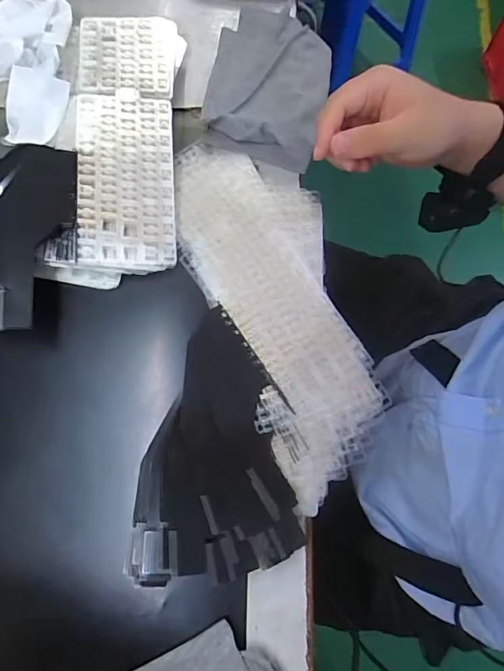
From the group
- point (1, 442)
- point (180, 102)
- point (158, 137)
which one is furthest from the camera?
point (180, 102)

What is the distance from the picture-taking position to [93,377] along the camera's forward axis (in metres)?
0.363

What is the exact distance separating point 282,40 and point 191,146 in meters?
0.150

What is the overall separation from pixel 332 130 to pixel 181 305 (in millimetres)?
177

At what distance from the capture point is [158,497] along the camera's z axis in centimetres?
31.7

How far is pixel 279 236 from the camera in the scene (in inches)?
14.79

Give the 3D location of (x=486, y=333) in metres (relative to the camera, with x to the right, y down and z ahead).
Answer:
(0.219, -0.002, 0.414)

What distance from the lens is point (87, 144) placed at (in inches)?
14.42

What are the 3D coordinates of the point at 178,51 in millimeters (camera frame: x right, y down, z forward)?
(-70, -270, 421)

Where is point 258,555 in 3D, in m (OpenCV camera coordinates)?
(0.004, 0.153, 0.307)

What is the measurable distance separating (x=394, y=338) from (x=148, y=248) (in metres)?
0.339

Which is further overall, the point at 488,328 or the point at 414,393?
the point at 414,393

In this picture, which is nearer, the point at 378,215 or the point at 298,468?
the point at 298,468

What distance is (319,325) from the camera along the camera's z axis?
1.161ft

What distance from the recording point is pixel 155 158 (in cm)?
37.7

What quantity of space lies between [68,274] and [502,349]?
0.381 m

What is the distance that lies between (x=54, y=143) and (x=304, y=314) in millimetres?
261

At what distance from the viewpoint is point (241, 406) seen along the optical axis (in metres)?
0.508

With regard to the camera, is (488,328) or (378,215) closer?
(488,328)

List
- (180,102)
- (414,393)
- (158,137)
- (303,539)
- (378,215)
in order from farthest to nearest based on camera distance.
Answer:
(378,215), (414,393), (180,102), (158,137), (303,539)

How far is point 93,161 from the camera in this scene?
363mm

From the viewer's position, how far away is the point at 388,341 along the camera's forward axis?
21.93 inches

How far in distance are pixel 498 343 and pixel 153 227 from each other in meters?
0.319
